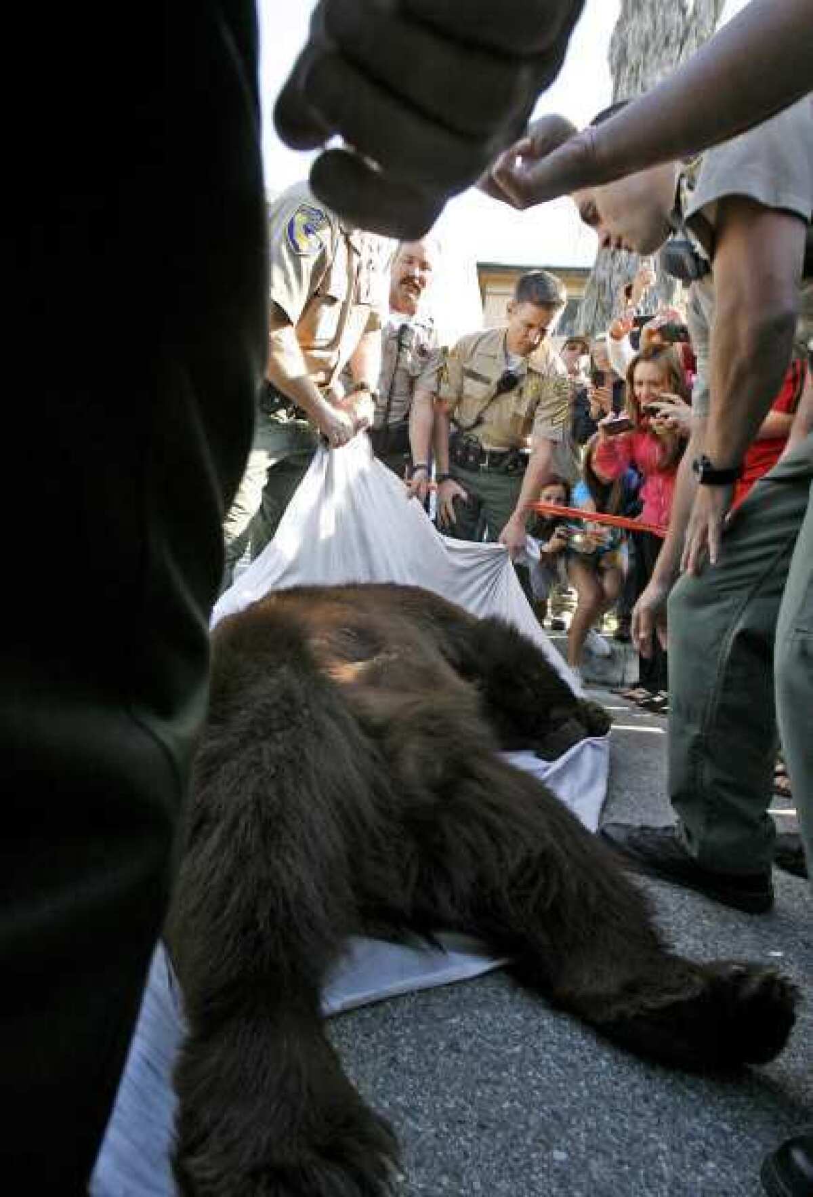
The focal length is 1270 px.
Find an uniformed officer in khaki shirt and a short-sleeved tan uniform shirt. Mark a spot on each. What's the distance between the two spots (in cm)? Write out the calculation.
Uniformed officer in khaki shirt: pixel (309, 359), depth ≈ 424.8 cm
Short-sleeved tan uniform shirt: pixel (323, 279), depth ≈ 403.0 cm
Offset across the image ≈ 22.1 cm
Depth offset = 424.8 − 403.0 = 21.8 cm
Distance = √(offset across the image² + depth offset²) = √(22.1² + 21.8²) = 31.0 cm
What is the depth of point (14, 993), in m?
1.78
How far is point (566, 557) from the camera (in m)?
5.62
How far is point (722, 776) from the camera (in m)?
3.09
